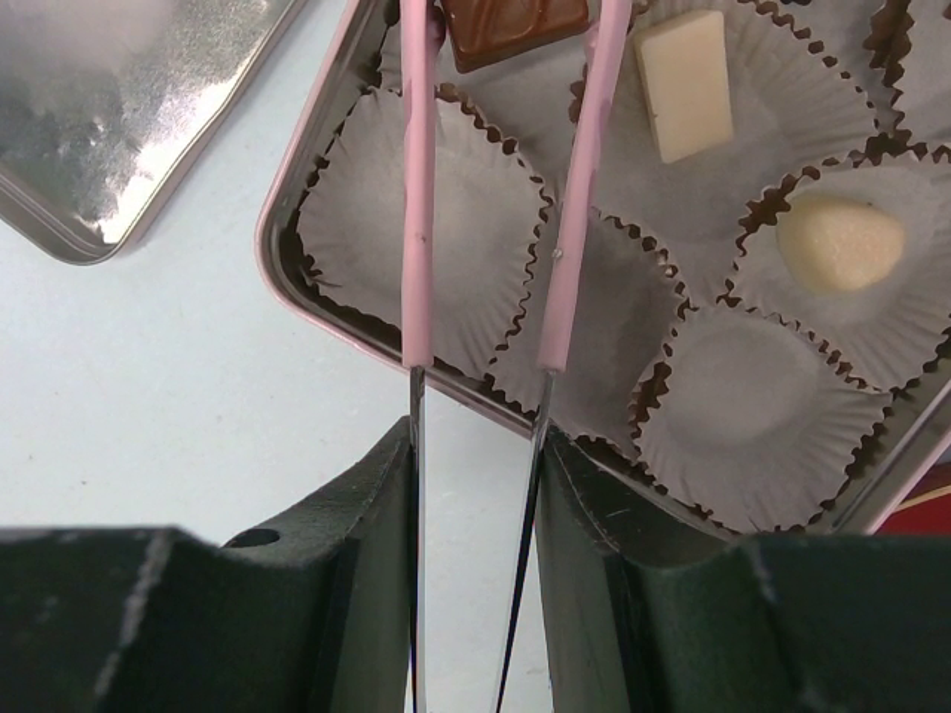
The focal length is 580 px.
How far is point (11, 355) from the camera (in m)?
0.22
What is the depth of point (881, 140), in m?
0.15
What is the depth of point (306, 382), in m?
0.21
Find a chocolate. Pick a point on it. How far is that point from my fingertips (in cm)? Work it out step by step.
Where the fingertips would meet: pixel (477, 425), depth ~ 14.9 cm
Chocolate: pixel (491, 30), depth ~ 14.1 cm
Forward = object depth - fingertip depth = 14.1 - 14.9 = -0.8 cm
Right of the fingertips ~ 0.3 cm
Down from the fingertips ~ -9.7 cm
Total distance = sqrt(forward**2 + right**2 + down**2) = sqrt((-0.8)**2 + 0.3**2 + (-9.7)**2) = 9.7 cm
